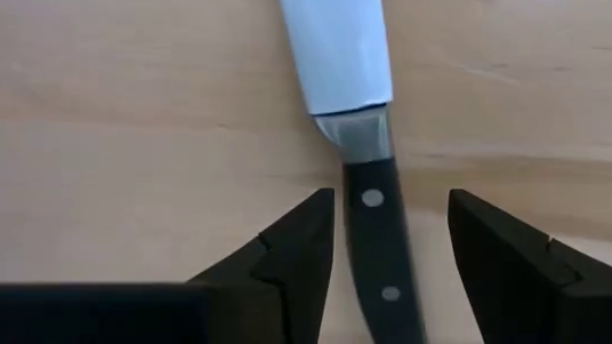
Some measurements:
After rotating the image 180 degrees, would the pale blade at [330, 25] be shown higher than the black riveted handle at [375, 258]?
No.
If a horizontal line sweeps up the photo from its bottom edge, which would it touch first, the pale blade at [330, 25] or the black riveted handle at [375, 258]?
The black riveted handle.
